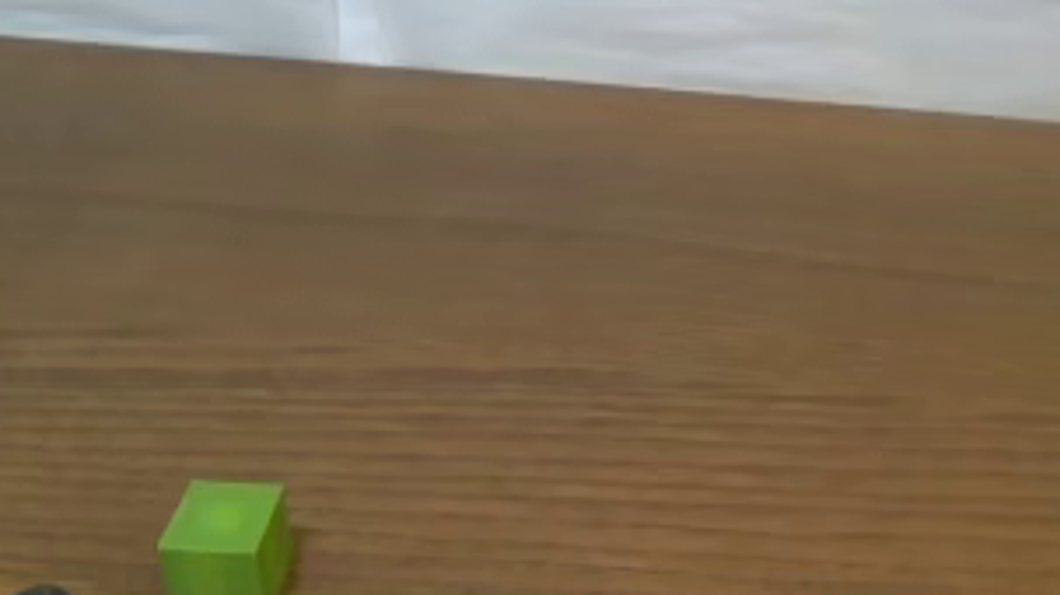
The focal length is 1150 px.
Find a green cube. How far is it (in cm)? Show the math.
Location: (225, 544)
Edge pixels: (162, 549), (292, 549)
Apparent size = 292 - 162 = 130 px
Real size ≈ 3.4 cm
Distance from the camera = focal length · real size / apparent size = 1150 · 3.4 / 130 = 30.1 cm
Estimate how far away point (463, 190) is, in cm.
52.9
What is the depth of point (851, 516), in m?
0.36
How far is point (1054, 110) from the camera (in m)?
0.62
